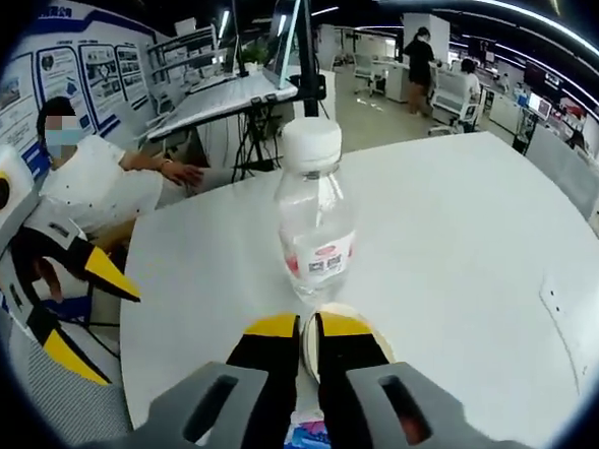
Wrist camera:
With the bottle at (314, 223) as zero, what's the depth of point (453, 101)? About 155.7 centimetres further away.
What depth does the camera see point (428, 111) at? 248.3 centimetres.
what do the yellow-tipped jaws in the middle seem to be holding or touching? a round, whitish object
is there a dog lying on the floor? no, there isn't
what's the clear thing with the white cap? a plastic bottle
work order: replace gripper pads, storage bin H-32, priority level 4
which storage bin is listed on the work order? the work order lists storage bin H-32.
